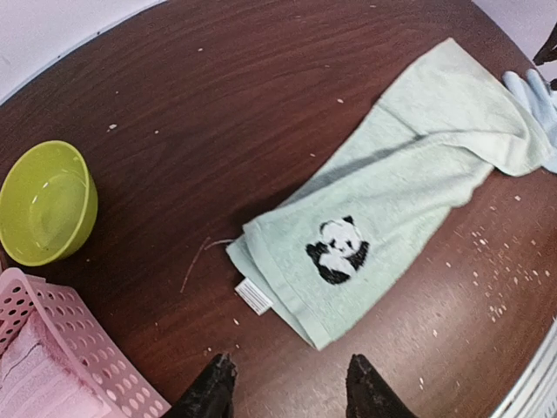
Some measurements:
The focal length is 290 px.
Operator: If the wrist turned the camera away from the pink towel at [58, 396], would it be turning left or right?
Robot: right
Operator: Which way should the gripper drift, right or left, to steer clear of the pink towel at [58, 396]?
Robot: right
